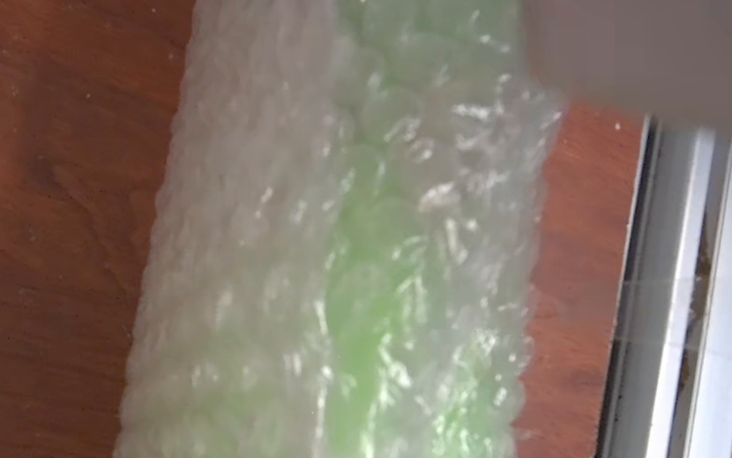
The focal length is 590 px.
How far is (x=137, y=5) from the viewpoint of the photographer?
187 mm

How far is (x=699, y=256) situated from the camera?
0.829 feet

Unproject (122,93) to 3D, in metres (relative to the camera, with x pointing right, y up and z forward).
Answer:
(-0.075, 0.037, 0.180)

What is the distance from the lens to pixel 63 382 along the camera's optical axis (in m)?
0.157

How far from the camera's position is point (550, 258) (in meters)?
0.226

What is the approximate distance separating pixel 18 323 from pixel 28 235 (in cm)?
2.4

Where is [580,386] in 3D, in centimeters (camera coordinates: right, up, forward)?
(7.6, -5.5, 22.0)

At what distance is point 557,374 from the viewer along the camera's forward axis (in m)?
0.218

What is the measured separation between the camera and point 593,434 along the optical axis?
0.218m

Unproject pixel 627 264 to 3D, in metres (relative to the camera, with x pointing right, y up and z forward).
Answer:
(0.099, -0.015, 0.244)

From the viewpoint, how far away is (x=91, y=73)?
0.178m

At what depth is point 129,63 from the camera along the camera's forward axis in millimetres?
183

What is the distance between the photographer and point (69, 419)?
0.155 m
